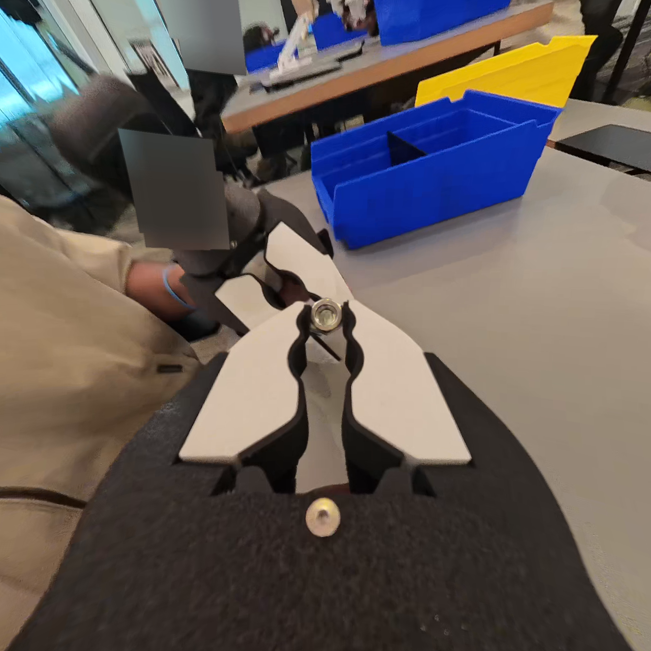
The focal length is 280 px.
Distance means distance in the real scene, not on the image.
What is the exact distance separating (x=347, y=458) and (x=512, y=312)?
0.708ft

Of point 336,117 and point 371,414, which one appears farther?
point 336,117

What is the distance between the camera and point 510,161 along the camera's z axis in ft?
1.168

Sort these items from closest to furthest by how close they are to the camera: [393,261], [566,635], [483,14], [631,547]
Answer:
[566,635], [631,547], [393,261], [483,14]

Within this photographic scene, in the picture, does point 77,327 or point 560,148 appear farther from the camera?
point 560,148

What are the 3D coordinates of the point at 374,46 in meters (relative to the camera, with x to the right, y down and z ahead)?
(0.150, -0.859, 0.856)

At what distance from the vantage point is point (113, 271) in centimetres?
35.0

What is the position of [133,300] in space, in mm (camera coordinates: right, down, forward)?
(-233, -29, 338)

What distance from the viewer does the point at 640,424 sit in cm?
19.2

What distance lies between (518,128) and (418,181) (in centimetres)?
12.2

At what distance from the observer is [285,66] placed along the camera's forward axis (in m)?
1.001

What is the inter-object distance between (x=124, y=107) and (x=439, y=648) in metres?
0.192

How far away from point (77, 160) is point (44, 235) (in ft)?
0.871

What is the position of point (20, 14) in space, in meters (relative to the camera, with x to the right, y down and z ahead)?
(-2.452, -2.493, 2.238)

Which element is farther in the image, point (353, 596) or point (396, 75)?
point (396, 75)

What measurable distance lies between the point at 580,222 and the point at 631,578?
0.356 metres

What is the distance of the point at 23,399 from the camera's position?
220 mm

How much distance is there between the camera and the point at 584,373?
223 millimetres

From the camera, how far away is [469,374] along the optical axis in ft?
0.807

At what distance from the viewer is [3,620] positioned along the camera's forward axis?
0.164m

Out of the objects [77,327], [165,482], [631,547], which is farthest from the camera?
[77,327]

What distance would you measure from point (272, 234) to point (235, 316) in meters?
0.060

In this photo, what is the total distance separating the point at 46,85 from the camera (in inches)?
123.93
